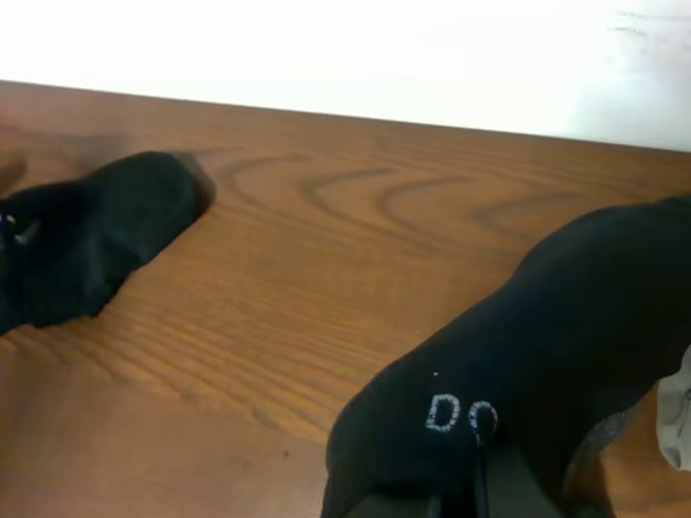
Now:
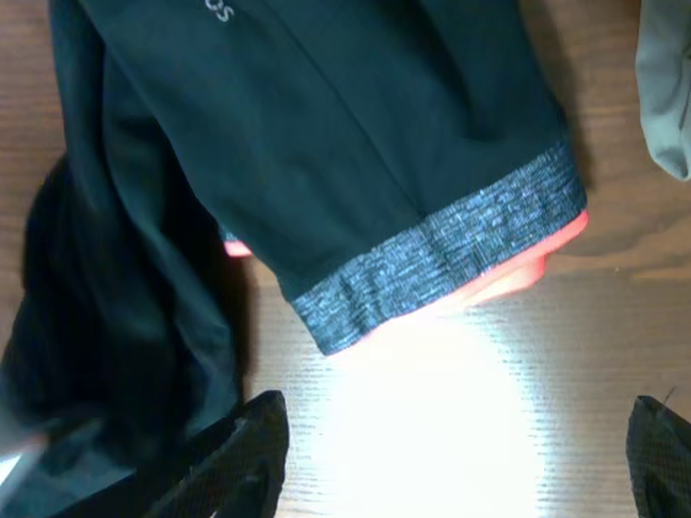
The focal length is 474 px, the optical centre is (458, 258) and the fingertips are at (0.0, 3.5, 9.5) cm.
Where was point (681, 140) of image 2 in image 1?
[678, 445]
